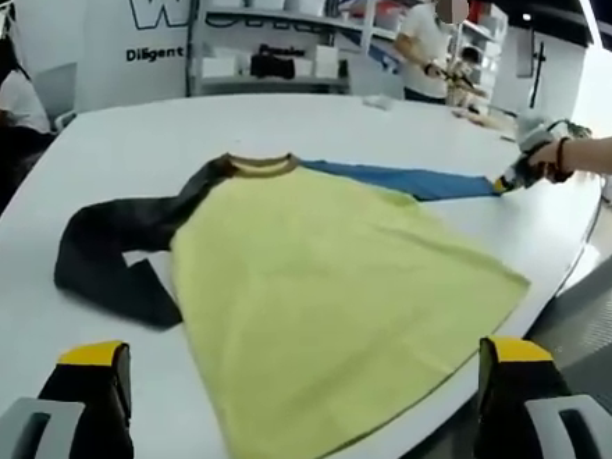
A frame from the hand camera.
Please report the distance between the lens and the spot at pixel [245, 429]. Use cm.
16.0 centimeters.
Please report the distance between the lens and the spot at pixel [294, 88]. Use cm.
265.2 centimeters.
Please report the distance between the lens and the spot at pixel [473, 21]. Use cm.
343.0 centimeters.
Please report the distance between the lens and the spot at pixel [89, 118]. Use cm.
74.5 centimeters.
